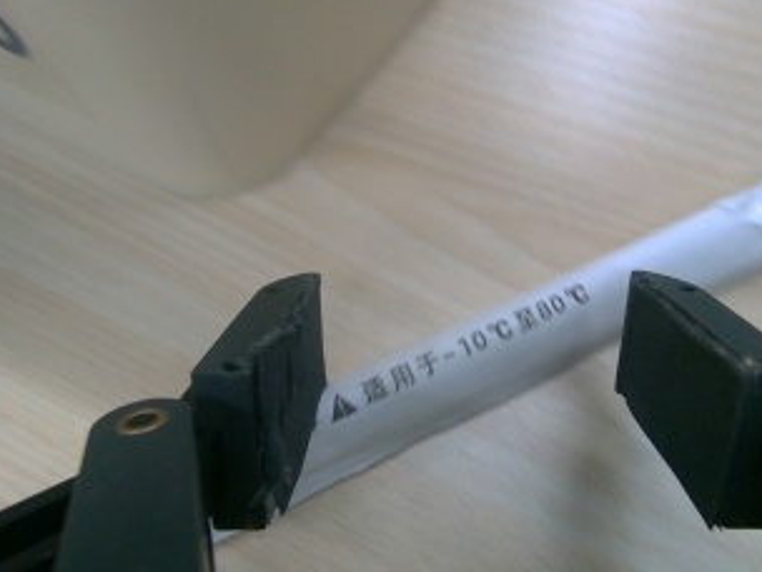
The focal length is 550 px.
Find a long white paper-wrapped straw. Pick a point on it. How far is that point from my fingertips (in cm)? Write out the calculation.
Where the fingertips would meet: at (465, 302), depth ≈ 11.2 cm
Long white paper-wrapped straw: at (477, 365), depth ≈ 11.7 cm
Forward = object depth − fingertip depth = 11.7 − 11.2 = 0.5 cm
Right of the fingertips ≈ 0.3 cm
Down from the fingertips ≈ 1.4 cm
Distance = √(forward² + right² + down²) = √(0.5² + 0.3² + 1.4²) = 1.5 cm
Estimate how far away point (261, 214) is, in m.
0.14
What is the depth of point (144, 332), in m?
0.12
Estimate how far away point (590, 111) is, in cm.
15.5
